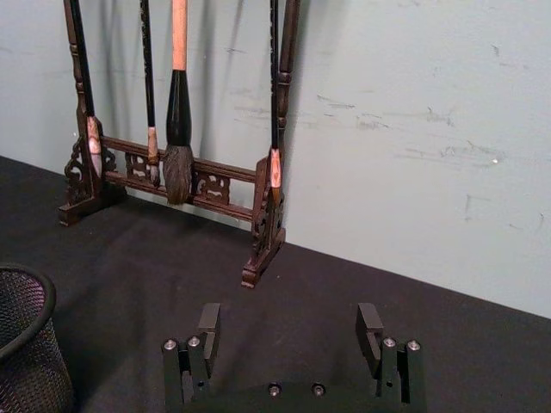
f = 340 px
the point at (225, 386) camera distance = 24.8 cm
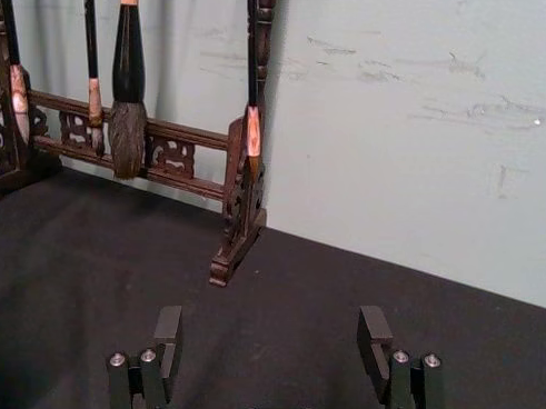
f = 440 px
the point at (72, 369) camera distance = 26.7 cm
